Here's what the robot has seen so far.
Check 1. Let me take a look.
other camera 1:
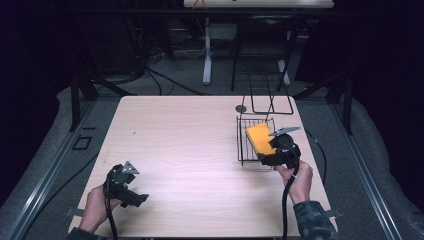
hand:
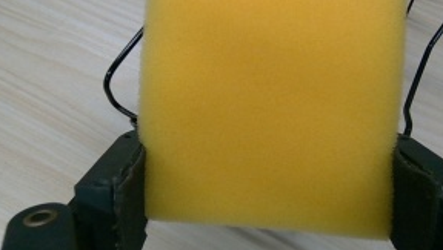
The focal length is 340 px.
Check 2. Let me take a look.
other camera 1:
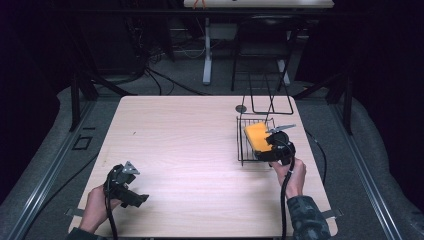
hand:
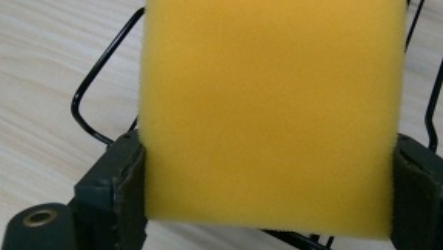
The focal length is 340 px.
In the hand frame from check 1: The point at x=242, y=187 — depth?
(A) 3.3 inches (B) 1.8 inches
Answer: (A)
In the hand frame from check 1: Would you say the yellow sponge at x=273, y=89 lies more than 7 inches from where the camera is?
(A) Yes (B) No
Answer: (B)
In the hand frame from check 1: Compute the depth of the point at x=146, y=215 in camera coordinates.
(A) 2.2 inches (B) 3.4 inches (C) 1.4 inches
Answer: (B)
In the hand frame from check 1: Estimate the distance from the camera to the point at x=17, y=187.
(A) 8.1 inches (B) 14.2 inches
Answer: (A)
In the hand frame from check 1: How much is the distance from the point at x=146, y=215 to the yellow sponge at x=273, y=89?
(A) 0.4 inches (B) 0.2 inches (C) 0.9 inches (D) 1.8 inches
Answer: (D)
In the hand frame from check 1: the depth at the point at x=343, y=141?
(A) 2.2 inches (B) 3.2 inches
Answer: (B)
